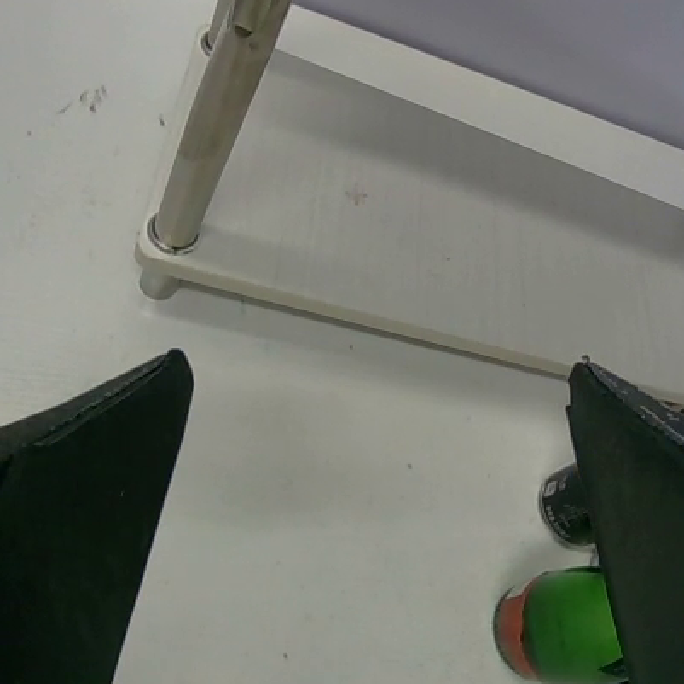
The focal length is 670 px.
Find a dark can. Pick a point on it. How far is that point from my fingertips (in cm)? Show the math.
Where the fingertips would meet: pixel (376, 373), depth ≈ 14.9 cm
Dark can: pixel (563, 498), depth ≈ 47.6 cm
Forward = object depth - fingertip depth = 47.6 - 14.9 = 32.7 cm
Right of the fingertips ≈ 12.1 cm
Down from the fingertips ≈ 12.9 cm
Straight-line distance = sqrt(forward^2 + right^2 + down^2) = sqrt(32.7^2 + 12.1^2 + 12.9^2) = 37.2 cm
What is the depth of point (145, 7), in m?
0.535
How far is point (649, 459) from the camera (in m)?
0.102
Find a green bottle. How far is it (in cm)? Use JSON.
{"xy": [555, 631], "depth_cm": 38.9}
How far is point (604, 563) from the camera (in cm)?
12.3
